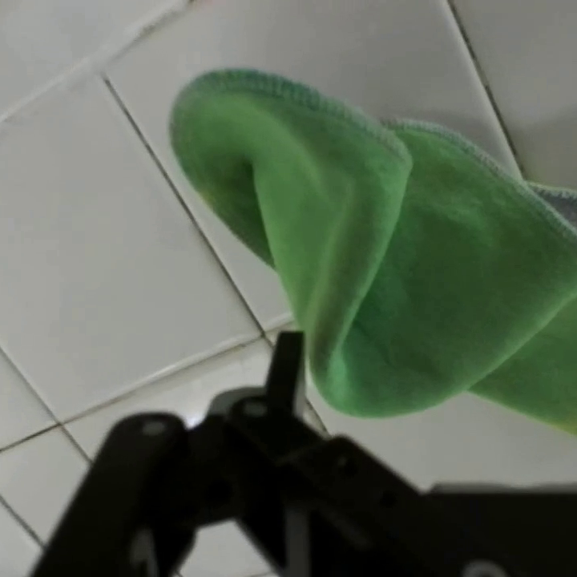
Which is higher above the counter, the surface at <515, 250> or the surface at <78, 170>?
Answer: The surface at <515, 250> is higher.
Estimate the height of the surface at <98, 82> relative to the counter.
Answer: It's 0.0 cm up.
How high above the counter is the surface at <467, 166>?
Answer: Its height is 2.2 cm.
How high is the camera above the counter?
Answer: It's 19.8 cm up.
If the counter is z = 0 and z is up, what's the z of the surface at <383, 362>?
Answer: It's 4.5 cm up.
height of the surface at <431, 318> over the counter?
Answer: It's 3.8 cm up.
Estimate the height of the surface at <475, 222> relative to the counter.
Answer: Its height is 3.2 cm.
